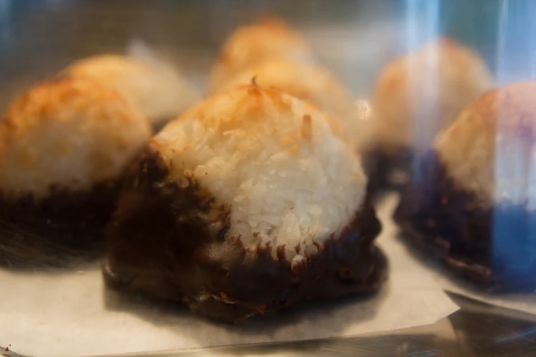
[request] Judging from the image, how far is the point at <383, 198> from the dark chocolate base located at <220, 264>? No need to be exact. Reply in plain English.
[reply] The real-world distance between the point at <383, 198> and the dark chocolate base located at <220, 264> is approximately 8 cm.
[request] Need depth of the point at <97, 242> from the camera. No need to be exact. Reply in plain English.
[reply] The camera sees the point at <97, 242> at a depth of 19 cm.
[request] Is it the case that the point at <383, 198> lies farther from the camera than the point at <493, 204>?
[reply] yes
